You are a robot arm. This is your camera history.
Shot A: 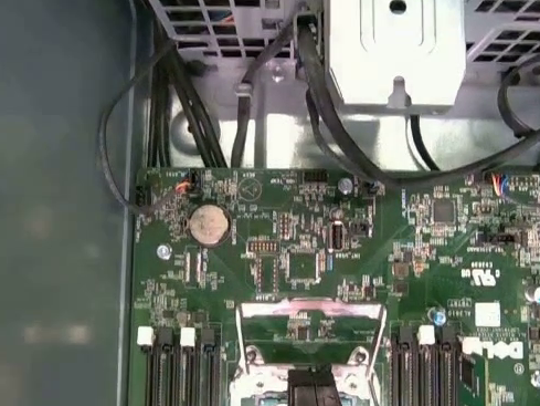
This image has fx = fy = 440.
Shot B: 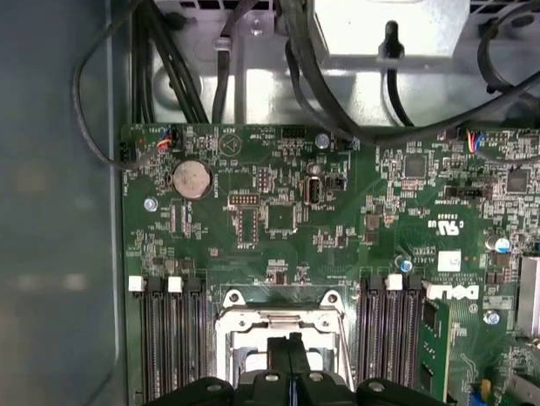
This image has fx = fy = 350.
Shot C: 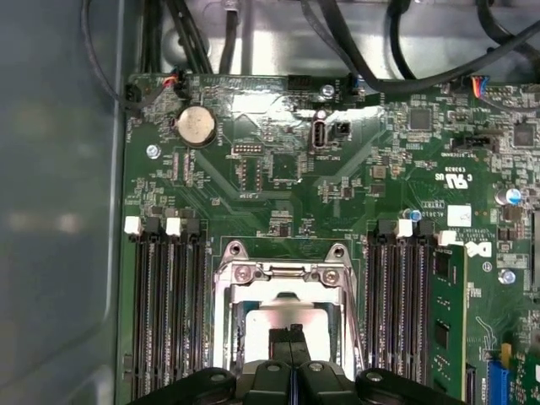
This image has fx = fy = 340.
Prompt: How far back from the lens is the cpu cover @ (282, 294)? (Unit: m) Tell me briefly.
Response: It's about 0.17 meters away.

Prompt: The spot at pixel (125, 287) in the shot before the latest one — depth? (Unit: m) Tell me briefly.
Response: Roughly 0.19 meters from the viewpoint.

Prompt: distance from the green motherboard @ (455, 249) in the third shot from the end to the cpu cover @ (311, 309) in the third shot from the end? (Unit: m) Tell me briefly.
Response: Roughly 0.08 meters.

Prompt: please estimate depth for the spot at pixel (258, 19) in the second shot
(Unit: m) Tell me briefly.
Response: 0.19 meters or so.

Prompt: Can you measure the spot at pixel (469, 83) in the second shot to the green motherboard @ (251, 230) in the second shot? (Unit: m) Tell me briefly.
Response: About 0.15 meters apart.

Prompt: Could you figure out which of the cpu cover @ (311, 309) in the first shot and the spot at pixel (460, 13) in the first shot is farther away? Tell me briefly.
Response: The cpu cover @ (311, 309) in the first shot is more distant.

